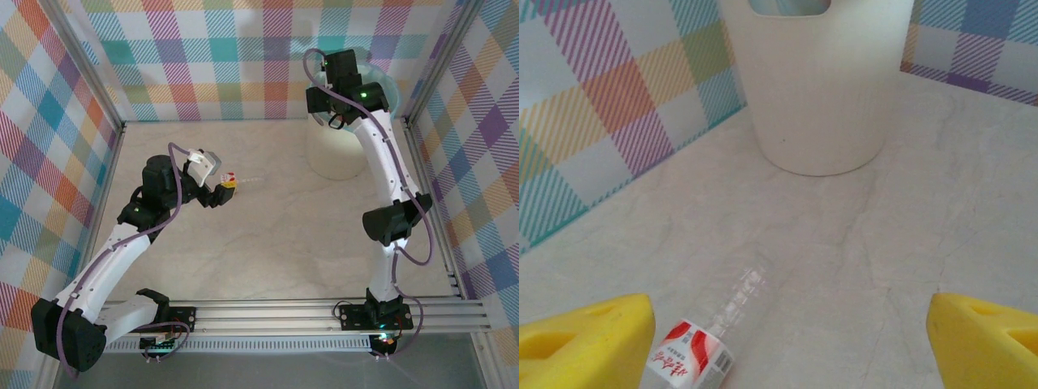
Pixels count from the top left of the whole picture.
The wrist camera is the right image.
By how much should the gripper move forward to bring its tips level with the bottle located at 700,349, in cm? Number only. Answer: 13.3
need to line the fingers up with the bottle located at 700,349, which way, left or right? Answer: left
